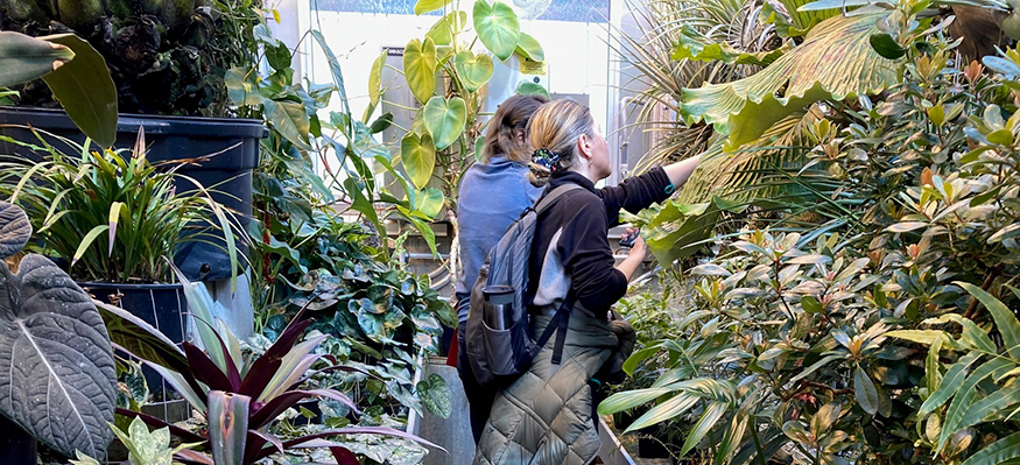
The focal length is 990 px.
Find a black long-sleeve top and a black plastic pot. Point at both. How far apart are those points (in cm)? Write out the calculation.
Black long-sleeve top: pixel (591, 234), depth ≈ 234.5 cm
Black plastic pot: pixel (152, 312), depth ≈ 182.0 cm
Gap in the image plane ≈ 86.0 cm
Depth gap = 234.5 - 182.0 = 52.5 cm
Straight-line distance = sqrt(gap in the image plane^2 + depth gap^2) = sqrt(86.0^2 + 52.5^2) = 100.8 cm
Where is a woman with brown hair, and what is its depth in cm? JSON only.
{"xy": [492, 219], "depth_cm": 288.9}
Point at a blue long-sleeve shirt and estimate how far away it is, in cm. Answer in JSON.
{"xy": [487, 213], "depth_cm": 289.7}
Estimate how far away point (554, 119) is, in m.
2.52
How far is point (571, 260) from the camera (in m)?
2.35
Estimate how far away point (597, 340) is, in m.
2.42
